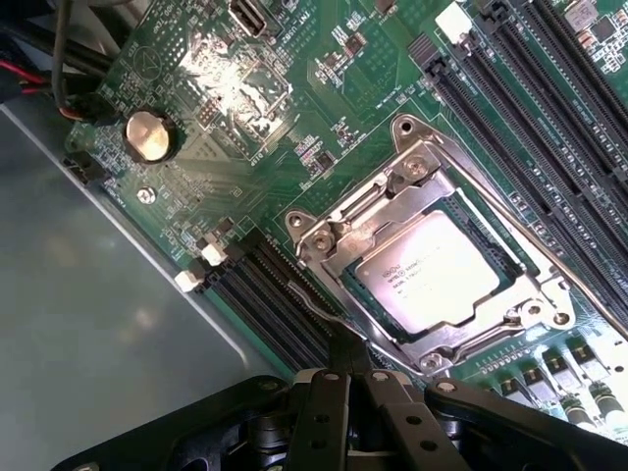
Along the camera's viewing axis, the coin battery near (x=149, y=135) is 15.5 cm out.
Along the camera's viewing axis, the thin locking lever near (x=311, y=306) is 17.0 cm out.
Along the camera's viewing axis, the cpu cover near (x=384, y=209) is 14.0 cm out.
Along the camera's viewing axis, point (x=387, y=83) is 13.1 cm out.
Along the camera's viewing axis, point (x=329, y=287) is 16.3 cm out.
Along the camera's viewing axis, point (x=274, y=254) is 16.5 cm out.
